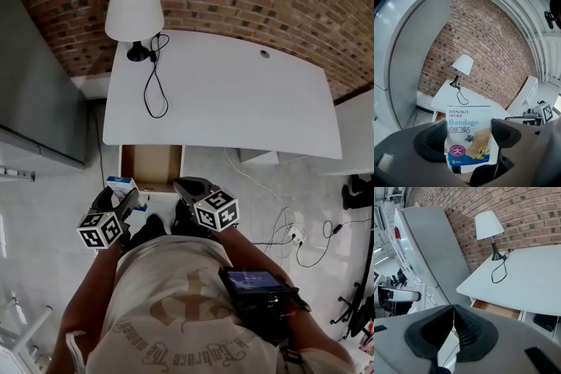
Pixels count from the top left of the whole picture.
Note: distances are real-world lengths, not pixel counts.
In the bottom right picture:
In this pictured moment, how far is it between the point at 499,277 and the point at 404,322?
41.2 centimetres

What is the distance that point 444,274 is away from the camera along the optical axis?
0.768m

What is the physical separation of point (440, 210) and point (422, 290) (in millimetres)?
998

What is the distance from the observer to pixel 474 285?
415 millimetres

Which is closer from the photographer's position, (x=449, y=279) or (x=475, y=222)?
(x=475, y=222)

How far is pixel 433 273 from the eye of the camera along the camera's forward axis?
67.1 centimetres

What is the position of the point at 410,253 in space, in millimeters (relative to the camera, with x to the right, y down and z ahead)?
(-569, -258, 596)

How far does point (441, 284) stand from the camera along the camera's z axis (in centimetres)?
74.9

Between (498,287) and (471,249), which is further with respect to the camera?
(471,249)

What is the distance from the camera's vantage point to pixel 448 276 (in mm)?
814

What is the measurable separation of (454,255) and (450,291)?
1.378 ft

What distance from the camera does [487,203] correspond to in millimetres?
478

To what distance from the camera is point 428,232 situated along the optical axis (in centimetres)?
57.5

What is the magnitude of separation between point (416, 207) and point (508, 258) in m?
0.973

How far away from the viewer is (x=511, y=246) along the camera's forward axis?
63.6cm

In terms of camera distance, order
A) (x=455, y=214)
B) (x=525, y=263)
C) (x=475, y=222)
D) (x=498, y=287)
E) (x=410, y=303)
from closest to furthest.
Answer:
(x=410, y=303)
(x=498, y=287)
(x=525, y=263)
(x=475, y=222)
(x=455, y=214)

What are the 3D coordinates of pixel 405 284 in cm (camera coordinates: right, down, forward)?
(-395.6, 37.6, 390.9)
